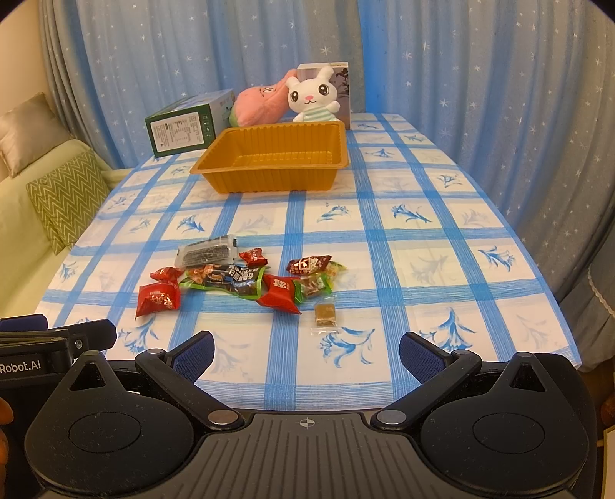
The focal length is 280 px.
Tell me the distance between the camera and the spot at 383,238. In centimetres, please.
39.2 centimetres

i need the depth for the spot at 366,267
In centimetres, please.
35.5 centimetres

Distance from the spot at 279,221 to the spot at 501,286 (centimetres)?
33.4 centimetres

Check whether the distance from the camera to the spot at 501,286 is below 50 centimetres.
yes

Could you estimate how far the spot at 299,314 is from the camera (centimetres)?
31.2 centimetres

